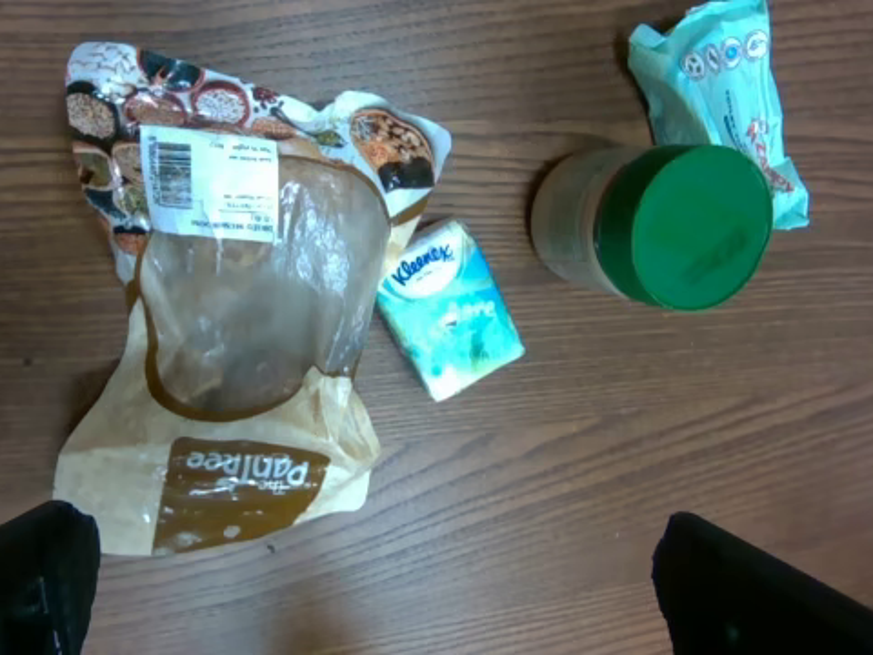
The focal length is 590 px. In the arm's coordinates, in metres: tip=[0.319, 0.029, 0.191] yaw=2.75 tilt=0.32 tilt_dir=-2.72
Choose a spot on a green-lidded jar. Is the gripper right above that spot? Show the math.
Green-lidded jar: at (650, 217)
Going straight down, the gripper lands at: (285, 324)
Offset right in the picture ≈ 0.137 m
Offset up in the picture ≈ 0.047 m
Picture right, in the arm's axes = (cos(yaw), sin(yaw)) = (cos(2.75), sin(2.75)) = (-0.924, 0.382)
Picture up, in the arm's axes = (-sin(yaw), cos(yaw)) = (-0.382, -0.924)
Move = offset right * picture right + offset up * picture up = 0.137 * (-0.924, 0.382) + 0.047 * (-0.382, -0.924) = (-0.145, 0.009) m
New position = tip + move = (0.319, 0.029) + (-0.145, 0.009) = (0.174, 0.038) m
Length of the move = sqrt((-0.145)^2 + 0.009^2) = 0.145 m
Lined up (within 0.02 m)? 0.145 >= 0.02, so no
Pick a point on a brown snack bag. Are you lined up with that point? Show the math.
Brown snack bag: at (257, 191)
Going straight down, the gripper lands at: (285, 324)
Offset right in the picture ≈ -0.010 m
Offset up in the picture ≈ 0.054 m
Picture right, in the arm's axes = (cos(yaw), sin(yaw)) = (cos(2.75), sin(2.75)) = (-0.924, 0.382)
Picture up, in the arm's axes = (-sin(yaw), cos(yaw)) = (-0.382, -0.924)
Move = offset right * picture right + offset up * picture up = -0.010 * (-0.924, 0.382) + 0.054 * (-0.382, -0.924) = (-0.011, -0.054) m
New position = tip + move = (0.319, 0.029) + (-0.011, -0.054) = (0.308, -0.025) m
Length of the move = sqrt((-0.011)^2 + (-0.054)^2) = 0.055 m
Lined up (within 0.02 m)? 0.055 >= 0.02, so no
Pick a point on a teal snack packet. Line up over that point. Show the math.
Teal snack packet: at (699, 66)
Going straight down, the gripper lands at: (285, 324)
Offset right in the picture ≈ 0.198 m
Offset up in the picture ≈ 0.115 m
Picture right, in the arm's axes = (cos(yaw), sin(yaw)) = (cos(2.75), sin(2.75)) = (-0.924, 0.382)
Picture up, in the arm's axes = (-sin(yaw), cos(yaw)) = (-0.382, -0.924)
Move = offset right * picture right + offset up * picture up = 0.198 * (-0.924, 0.382) + 0.115 * (-0.382, -0.924) = (-0.227, -0.031) m
New position = tip + move = (0.319, 0.029) + (-0.227, -0.031) = (0.092, -0.002) m
Length of the move = sqrt((-0.227)^2 + (-0.031)^2) = 0.229 m
Lined up to begin with (within 0.02 m)? 0.229 >= 0.02, so no
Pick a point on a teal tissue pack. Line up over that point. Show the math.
Teal tissue pack: at (439, 299)
Going straight down, the gripper lands at: (285, 324)
Offset right in the picture ≈ 0.072 m
Offset up in the picture ≈ 0.007 m
Picture right, in the arm's axes = (cos(yaw), sin(yaw)) = (cos(2.75), sin(2.75)) = (-0.924, 0.382)
Picture up, in the arm's axes = (-sin(yaw), cos(yaw)) = (-0.382, -0.924)
Move = offset right * picture right + offset up * picture up = 0.072 * (-0.924, 0.382) + 0.007 * (-0.382, -0.924) = (-0.069, 0.021) m
New position = tip + move = (0.319, 0.029) + (-0.069, 0.021) = (0.250, 0.050) m
Length of the move = sqrt((-0.069)^2 + 0.021^2) = 0.072 m
Lined up to begin with (within 0.02 m)? 0.072 >= 0.02, so no
